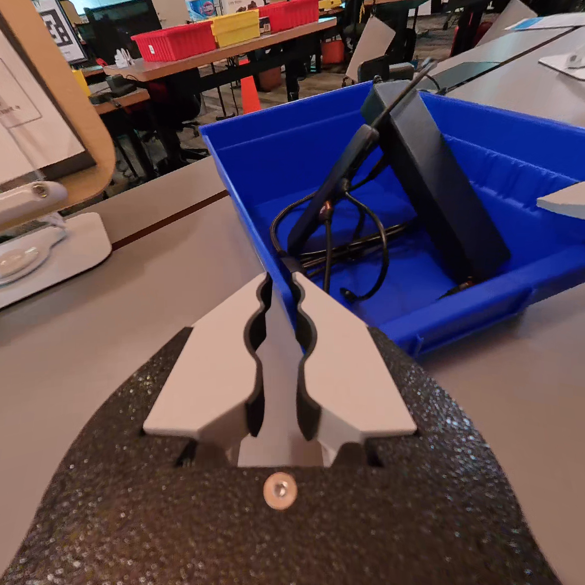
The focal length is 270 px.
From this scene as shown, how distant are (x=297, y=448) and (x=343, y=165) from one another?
20.7cm

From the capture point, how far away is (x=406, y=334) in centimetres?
14.6

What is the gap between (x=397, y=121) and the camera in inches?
8.64

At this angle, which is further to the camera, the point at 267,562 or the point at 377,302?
the point at 377,302

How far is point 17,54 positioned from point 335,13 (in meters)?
5.282

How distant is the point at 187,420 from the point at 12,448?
0.226 m

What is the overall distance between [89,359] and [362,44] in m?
3.437

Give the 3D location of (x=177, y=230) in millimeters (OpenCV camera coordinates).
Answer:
(-154, -81, 361)

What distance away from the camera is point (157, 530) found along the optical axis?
4.2 cm

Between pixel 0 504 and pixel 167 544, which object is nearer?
pixel 167 544

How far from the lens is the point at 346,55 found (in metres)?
4.478

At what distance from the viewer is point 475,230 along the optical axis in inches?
8.48

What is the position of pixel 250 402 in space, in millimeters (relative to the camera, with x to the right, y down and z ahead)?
(-11, 29, 69)

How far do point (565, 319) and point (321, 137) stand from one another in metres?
0.295

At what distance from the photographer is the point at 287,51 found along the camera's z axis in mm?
1653

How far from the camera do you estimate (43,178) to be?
0.240 metres

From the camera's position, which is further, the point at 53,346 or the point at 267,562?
the point at 53,346

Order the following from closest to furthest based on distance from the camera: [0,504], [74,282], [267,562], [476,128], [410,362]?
[267,562]
[410,362]
[0,504]
[476,128]
[74,282]

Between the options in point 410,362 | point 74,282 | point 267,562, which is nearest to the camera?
point 267,562

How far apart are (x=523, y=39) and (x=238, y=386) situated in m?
1.316

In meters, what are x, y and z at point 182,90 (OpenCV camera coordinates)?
(-0.556, -1.010, 1.402)

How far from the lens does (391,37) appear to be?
259.9cm

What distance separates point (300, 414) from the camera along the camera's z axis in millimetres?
79
